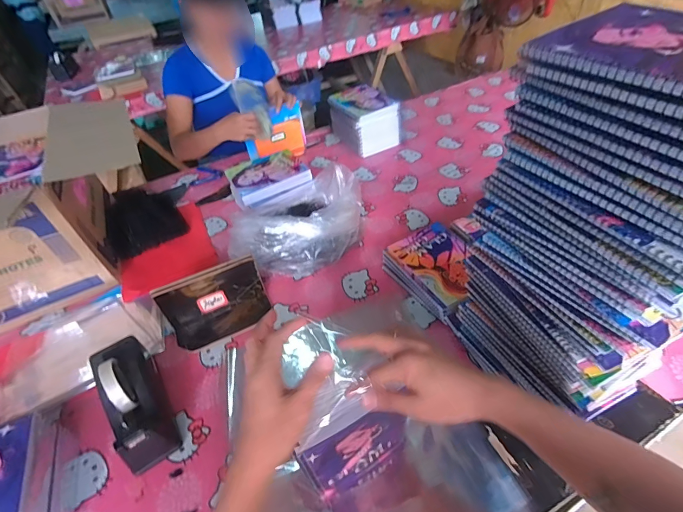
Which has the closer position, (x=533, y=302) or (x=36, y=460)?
(x=533, y=302)

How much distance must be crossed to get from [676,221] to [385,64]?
8.850 ft

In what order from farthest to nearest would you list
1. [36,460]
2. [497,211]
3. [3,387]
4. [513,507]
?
[3,387] > [513,507] > [36,460] > [497,211]

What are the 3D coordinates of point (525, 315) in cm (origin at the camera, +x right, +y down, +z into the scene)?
(23.4, 7.6, 45.9)

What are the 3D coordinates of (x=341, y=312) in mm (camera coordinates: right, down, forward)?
(-1, 118, 758)

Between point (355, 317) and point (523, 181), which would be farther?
point (355, 317)

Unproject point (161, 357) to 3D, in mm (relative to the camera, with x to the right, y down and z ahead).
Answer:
(-356, 201, 713)

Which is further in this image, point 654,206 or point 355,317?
point 355,317

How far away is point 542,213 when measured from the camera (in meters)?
0.36

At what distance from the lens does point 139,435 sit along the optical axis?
0.54 m

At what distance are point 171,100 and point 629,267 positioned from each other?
1.30 meters

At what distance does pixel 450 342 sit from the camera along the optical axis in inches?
27.01

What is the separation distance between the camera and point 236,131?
110.5 cm

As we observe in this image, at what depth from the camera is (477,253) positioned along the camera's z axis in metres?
0.49

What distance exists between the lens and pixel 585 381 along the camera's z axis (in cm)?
40.8

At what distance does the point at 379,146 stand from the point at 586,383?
93.9cm

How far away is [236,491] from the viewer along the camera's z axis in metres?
0.31

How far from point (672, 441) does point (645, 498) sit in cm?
152.7

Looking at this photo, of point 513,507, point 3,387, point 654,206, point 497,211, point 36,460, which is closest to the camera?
point 654,206

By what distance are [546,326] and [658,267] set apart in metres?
0.17

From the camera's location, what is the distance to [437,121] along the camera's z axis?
132.6 centimetres

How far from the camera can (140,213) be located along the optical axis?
3.144ft
